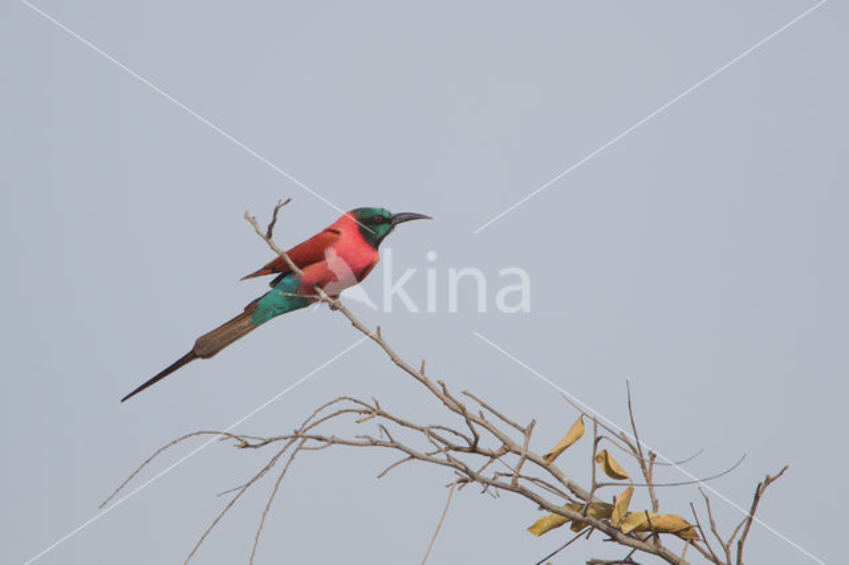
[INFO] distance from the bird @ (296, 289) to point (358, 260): 0.07 m
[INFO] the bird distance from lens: 1.46 m
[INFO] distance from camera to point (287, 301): 1.45 m
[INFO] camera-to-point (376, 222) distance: 1.48 m
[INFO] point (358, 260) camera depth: 1.46 m
